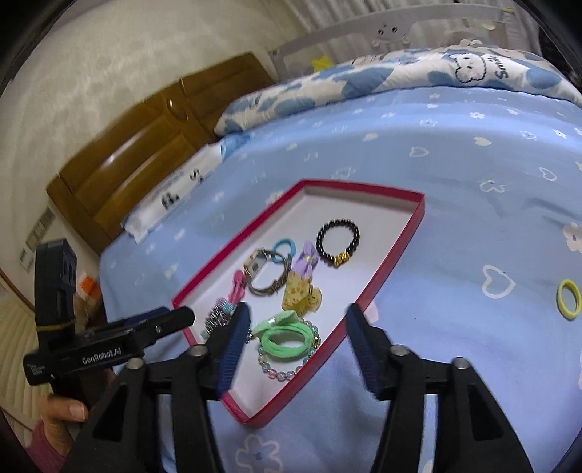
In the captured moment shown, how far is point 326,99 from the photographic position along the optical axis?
0.813 meters

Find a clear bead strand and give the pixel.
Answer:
[280, 374]

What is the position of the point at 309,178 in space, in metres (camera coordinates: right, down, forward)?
(0.028, -0.137, 0.418)

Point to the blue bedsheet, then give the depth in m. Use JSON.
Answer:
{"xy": [455, 164], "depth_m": 0.260}

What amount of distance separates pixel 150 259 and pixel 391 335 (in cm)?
57.8

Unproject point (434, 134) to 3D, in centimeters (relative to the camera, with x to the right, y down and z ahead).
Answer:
(27.6, -22.8, 33.7)

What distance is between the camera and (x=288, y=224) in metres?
0.339

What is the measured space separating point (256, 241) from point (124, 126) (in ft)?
3.973

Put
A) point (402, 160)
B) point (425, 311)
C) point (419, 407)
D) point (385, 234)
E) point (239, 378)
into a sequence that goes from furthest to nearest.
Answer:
point (402, 160)
point (385, 234)
point (239, 378)
point (425, 311)
point (419, 407)

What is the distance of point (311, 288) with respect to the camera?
0.696 ft

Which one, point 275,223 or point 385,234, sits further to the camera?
point 275,223

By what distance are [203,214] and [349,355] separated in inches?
20.25

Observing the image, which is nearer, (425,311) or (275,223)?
(425,311)

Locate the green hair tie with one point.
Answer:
[287,337]

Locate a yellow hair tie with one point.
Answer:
(568, 298)

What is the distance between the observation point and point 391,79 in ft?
2.056

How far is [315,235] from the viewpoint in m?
0.292

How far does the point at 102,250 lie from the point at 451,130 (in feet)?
4.729

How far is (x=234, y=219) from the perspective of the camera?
44.0 cm

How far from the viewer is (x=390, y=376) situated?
0.063m

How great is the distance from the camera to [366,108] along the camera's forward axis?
606 millimetres
